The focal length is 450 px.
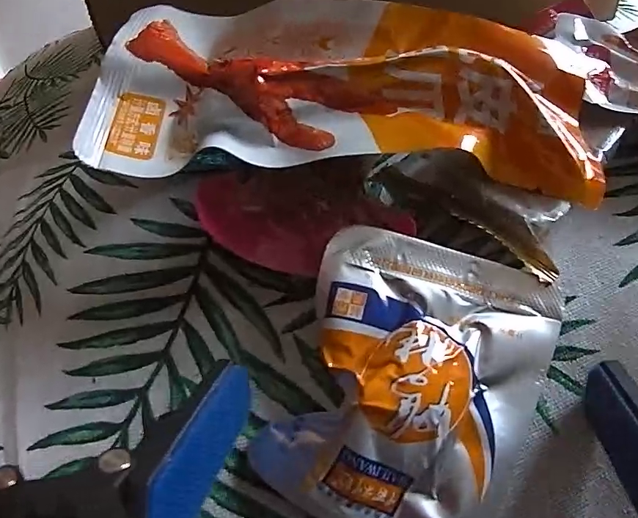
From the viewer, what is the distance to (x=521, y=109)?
120 mm

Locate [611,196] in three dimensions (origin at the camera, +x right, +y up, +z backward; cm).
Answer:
(10.6, 2.3, -13.9)

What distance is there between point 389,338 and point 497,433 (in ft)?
0.118

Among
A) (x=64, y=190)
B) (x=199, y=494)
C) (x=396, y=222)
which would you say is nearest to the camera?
(x=199, y=494)

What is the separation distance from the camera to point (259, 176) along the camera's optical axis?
127mm

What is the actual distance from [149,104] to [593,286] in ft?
0.488

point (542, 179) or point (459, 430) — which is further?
point (542, 179)

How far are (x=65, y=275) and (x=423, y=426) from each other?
146 mm

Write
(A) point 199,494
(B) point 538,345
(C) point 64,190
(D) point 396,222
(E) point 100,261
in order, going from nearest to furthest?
(A) point 199,494, (B) point 538,345, (D) point 396,222, (E) point 100,261, (C) point 64,190

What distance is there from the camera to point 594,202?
117 millimetres

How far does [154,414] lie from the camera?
0.123 meters

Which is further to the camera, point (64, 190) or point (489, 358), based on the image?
point (64, 190)

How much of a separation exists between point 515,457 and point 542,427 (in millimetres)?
11

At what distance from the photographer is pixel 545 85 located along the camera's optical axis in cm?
13.1

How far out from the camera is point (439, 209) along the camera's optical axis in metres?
0.126

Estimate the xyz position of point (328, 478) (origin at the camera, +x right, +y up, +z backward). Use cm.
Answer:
(0.0, -5.1, -9.8)

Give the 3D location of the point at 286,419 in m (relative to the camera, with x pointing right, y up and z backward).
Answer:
(-0.010, -0.043, -0.117)

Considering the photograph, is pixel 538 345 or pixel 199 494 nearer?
pixel 199 494

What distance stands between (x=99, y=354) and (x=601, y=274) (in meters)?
0.167

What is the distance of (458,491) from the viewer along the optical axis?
3.64 inches

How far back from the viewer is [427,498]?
0.093m

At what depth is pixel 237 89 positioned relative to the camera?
0.400 ft

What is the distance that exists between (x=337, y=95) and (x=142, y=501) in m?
0.113
